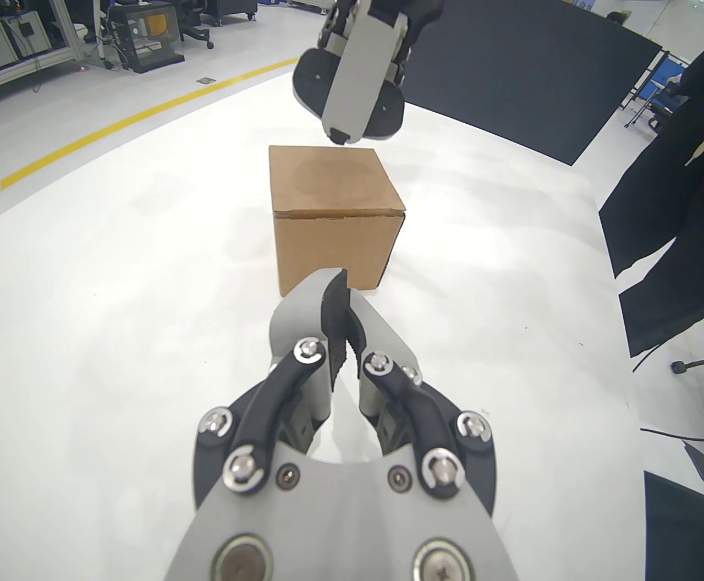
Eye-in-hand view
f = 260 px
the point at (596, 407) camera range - 19 centimeters
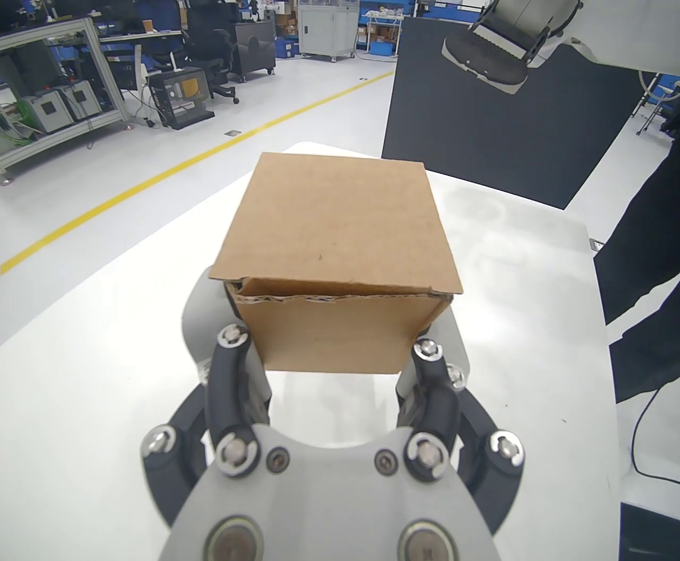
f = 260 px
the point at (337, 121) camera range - 254 centimeters
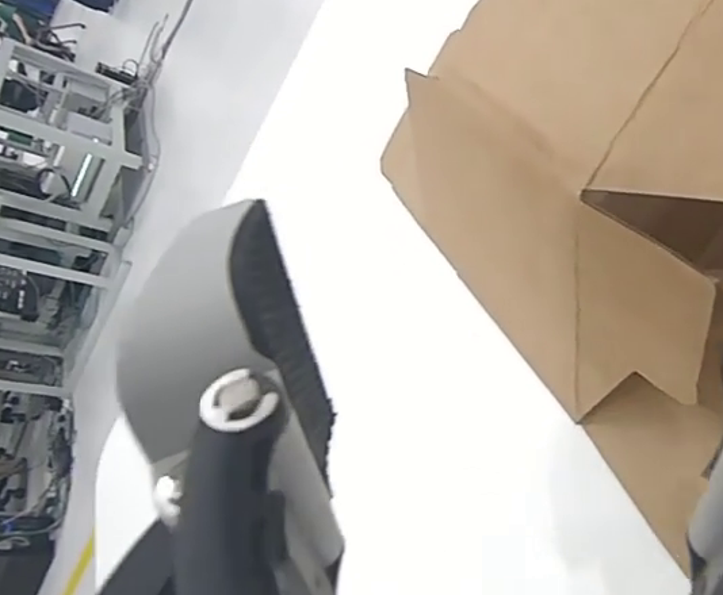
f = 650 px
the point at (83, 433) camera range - 359 centimeters
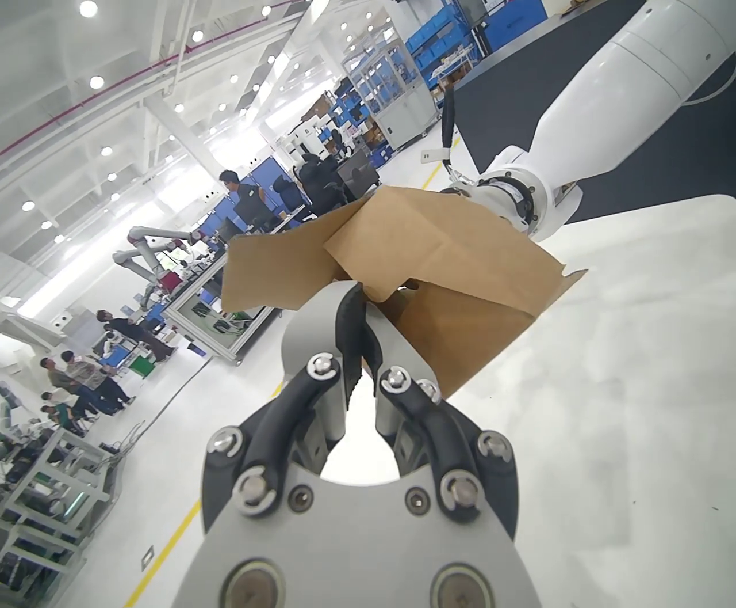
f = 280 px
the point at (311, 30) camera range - 568 centimeters
